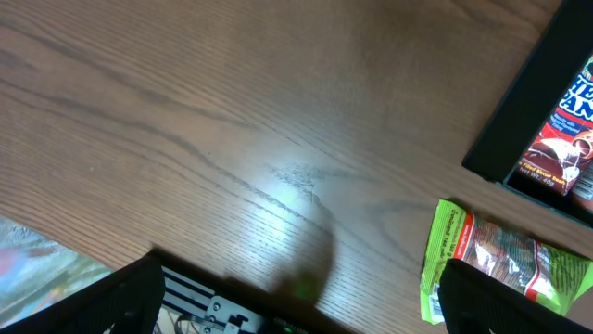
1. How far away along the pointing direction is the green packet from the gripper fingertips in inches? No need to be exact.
6
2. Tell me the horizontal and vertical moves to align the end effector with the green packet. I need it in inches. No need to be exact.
right: 10 and down: 6
